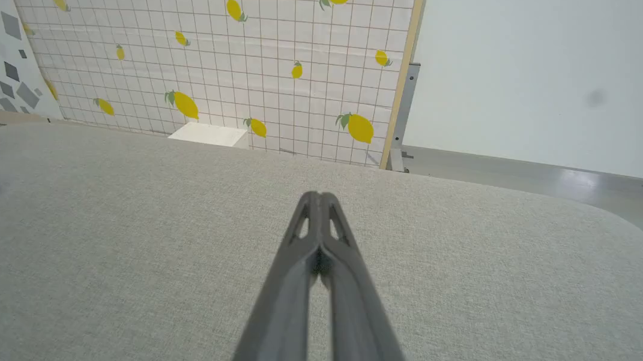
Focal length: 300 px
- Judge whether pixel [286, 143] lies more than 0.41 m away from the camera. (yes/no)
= Yes
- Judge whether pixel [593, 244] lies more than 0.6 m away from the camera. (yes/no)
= No
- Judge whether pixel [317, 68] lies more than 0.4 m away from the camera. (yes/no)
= Yes
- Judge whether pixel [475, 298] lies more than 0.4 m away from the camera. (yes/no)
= No
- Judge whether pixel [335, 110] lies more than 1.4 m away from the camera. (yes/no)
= No
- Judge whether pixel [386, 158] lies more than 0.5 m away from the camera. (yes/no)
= Yes
